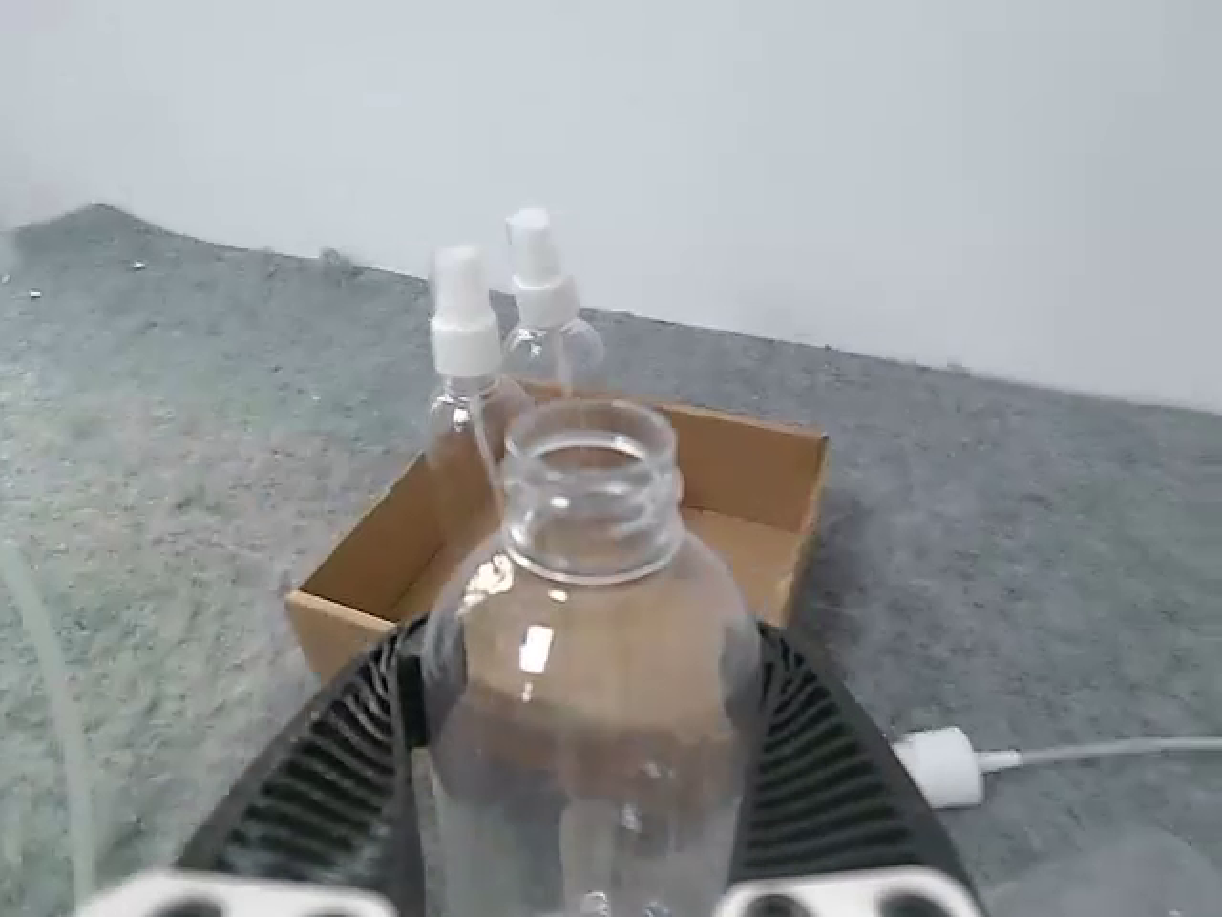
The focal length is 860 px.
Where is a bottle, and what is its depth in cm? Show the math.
Position in the image: (592, 654)
Edge pixels: (422, 658), (758, 658)
Span in pixels = 758 - 422 = 336 px
Actual span: about 4.3 cm
Depth = focal length * actual span / span in pixels = 860 * 4.3 / 336 = 11.0 cm
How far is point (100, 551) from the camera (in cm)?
41.6
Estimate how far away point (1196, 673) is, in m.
0.309
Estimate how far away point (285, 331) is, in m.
0.551
